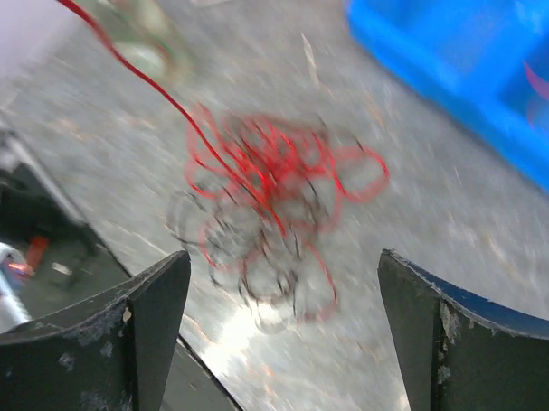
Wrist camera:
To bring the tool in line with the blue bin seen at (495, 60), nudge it right.
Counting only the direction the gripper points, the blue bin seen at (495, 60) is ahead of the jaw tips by 16.8 centimeters.
